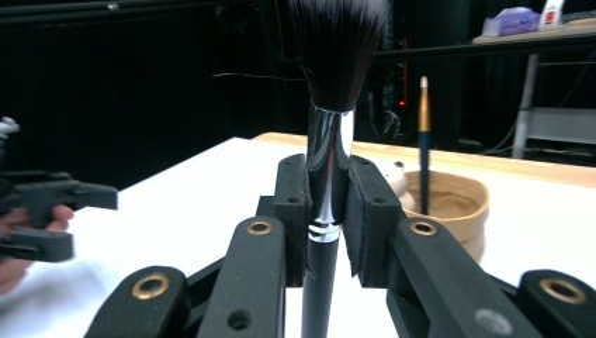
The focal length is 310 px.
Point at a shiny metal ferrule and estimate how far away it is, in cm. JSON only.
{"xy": [329, 123], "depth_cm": 8.6}
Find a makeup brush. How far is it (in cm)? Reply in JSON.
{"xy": [338, 24], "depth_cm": 6.8}
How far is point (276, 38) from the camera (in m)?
1.475
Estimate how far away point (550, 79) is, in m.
1.324
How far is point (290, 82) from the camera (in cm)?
158.2
